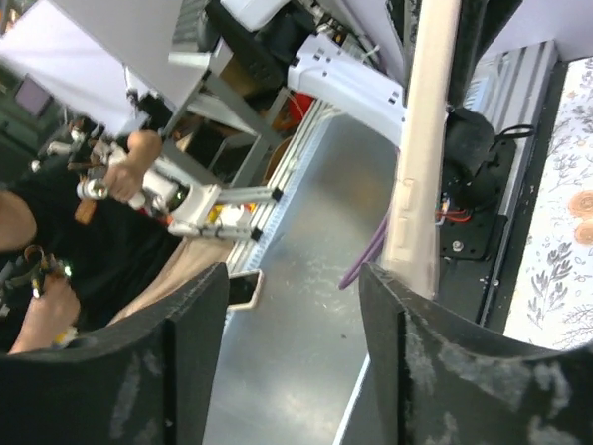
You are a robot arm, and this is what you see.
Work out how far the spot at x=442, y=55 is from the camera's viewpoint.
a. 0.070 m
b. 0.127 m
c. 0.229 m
b.
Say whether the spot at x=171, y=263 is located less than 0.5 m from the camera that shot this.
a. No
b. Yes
a.
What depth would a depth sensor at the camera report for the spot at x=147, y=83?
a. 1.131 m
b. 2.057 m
b.
